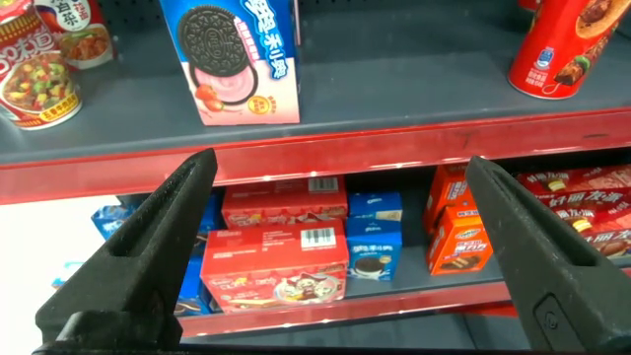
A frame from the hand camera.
The distance from the can at <575, 24> to the blue cookie box at <376, 206> is 39.1 centimeters.
At its longest, the blue cookie box at <376, 206> measures roughly 9.8 centimeters.
Side to side, the width of the blue cookie box at <376, 206> is about 4.9 centimeters.
From the camera's viewpoint, the closer of the can at <575, 24> and the blue cookie box at <376, 206> is the can.
